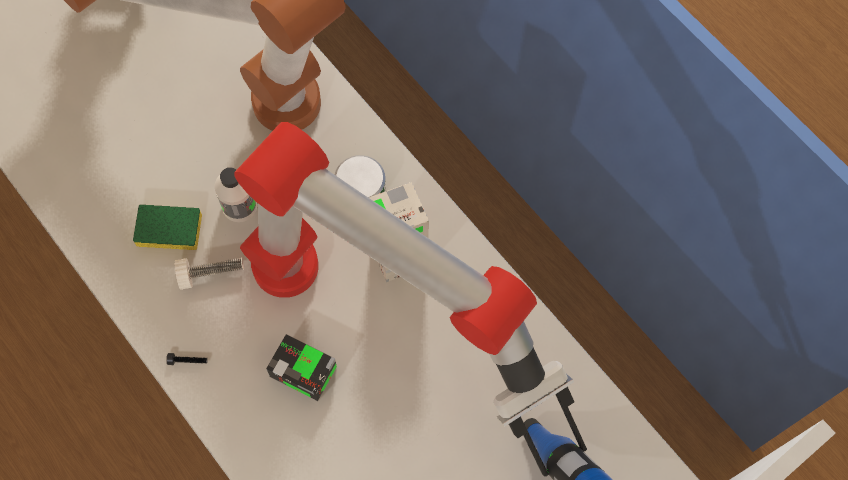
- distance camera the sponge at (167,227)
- 185 centimeters
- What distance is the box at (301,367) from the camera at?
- 175 centimeters
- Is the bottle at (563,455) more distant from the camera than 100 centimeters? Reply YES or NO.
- YES
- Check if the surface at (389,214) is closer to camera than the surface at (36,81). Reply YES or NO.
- YES
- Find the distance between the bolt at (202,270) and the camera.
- 182 centimeters
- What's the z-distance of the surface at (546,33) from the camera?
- 198 centimeters
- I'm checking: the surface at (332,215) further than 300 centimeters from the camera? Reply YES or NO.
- NO
